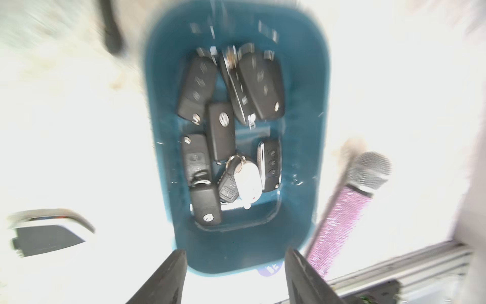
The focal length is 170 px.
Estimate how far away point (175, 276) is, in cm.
7.8
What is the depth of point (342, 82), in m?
0.229
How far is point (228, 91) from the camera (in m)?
0.186
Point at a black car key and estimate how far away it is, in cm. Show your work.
Position in the image: (200, 82)
Edge pixels: (184, 81), (213, 91)
Apparent size = sqrt((213 - 184)^2 + (91 - 81)^2) = 31 px
Actual size ≈ 3.1 cm
Distance = focal length * actual size / apparent size = 170 * 3.1 / 31 = 17.0 cm
